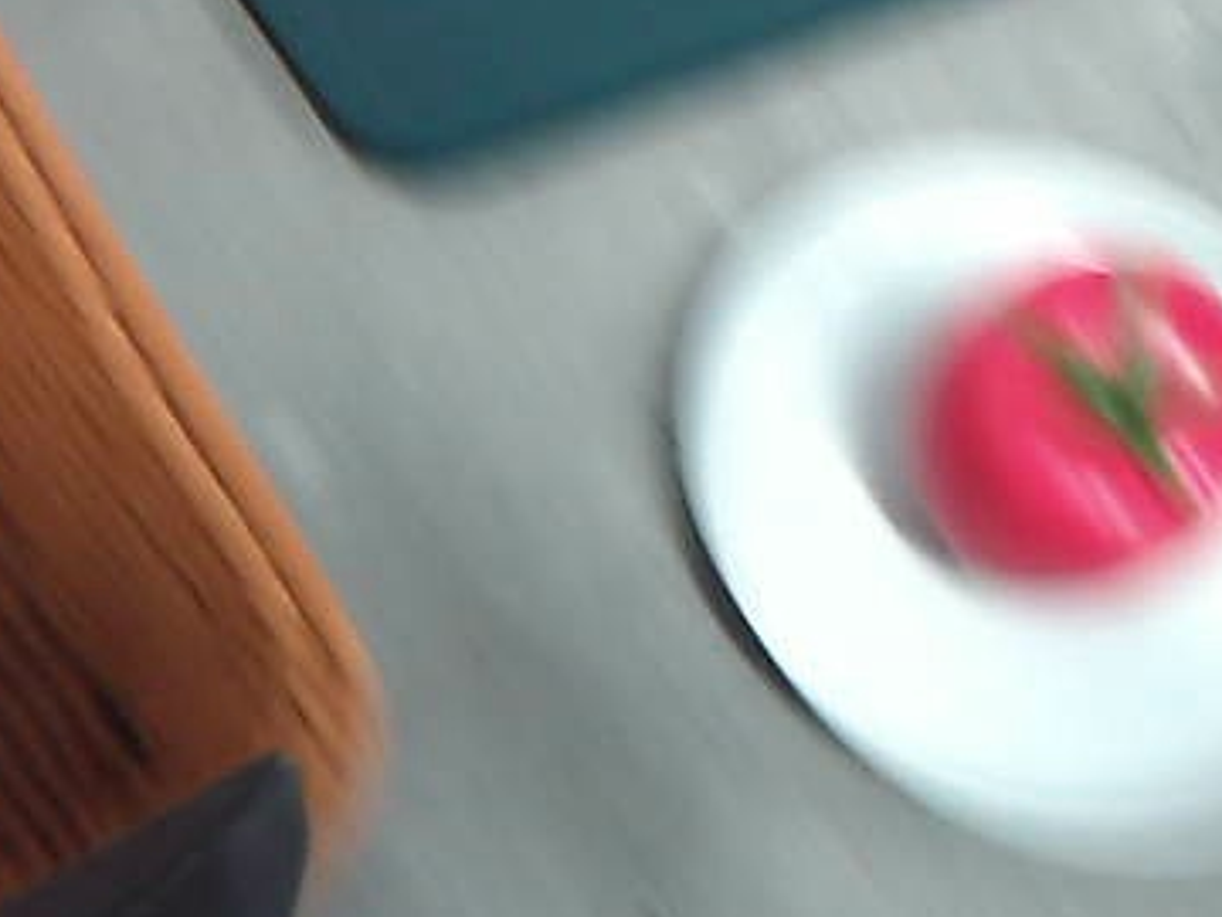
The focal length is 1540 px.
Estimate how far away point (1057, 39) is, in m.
0.467
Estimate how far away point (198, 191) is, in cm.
36.5
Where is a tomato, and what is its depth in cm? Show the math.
Position in the image: (1084, 433)
Edges: (1084, 266), (1084, 572)
Size in pixels = 572 − 266 = 306 px
Physical size ≈ 6.6 cm
Distance = focal length × physical size ÷ size in pixels = 1540 × 6.6 ÷ 306 = 33.2 cm
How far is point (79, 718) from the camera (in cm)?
29.0
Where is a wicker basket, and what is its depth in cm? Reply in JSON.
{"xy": [39, 606], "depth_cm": 29.7}
